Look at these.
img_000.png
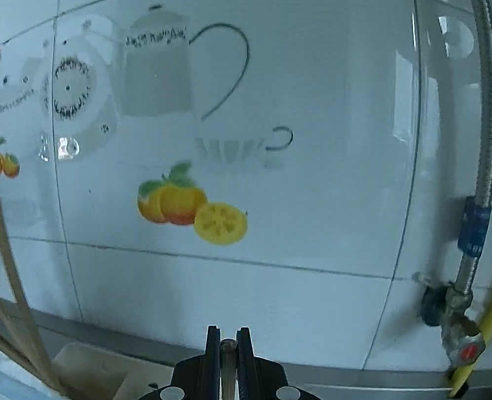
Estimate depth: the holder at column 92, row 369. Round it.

23 cm.

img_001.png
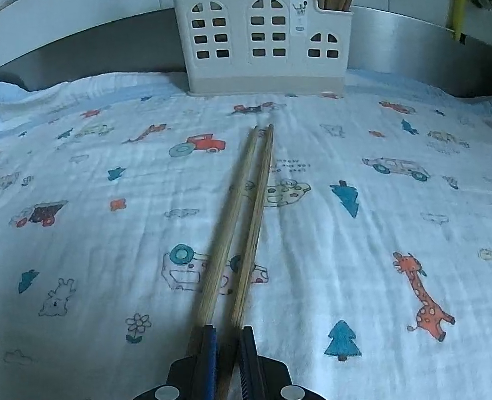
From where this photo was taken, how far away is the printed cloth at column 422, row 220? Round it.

17 cm.

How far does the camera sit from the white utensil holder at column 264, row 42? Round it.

30 cm.

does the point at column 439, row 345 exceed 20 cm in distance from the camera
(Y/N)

N.

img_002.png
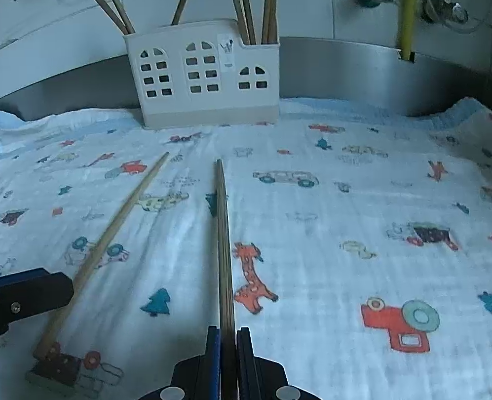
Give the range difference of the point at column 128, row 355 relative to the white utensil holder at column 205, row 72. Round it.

-24 cm.

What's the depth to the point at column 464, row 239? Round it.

19 cm.

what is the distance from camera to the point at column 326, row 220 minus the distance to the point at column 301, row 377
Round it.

10 cm.

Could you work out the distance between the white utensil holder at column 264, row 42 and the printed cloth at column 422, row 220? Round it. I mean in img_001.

24 cm.

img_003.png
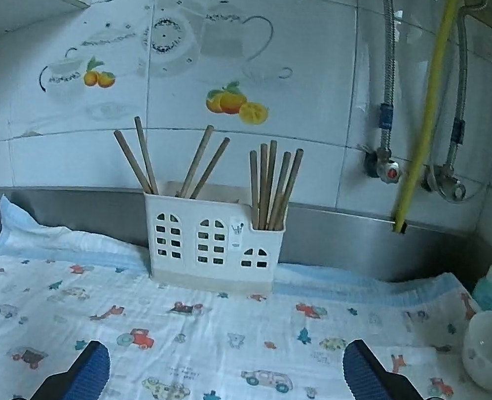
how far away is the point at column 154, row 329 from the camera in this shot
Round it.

34 cm.

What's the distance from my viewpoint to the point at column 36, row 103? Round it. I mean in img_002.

47 cm.

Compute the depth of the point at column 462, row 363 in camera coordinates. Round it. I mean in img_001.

10 cm.

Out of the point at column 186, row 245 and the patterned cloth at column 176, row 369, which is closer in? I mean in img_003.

The patterned cloth at column 176, row 369.

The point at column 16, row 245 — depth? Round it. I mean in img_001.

17 cm.

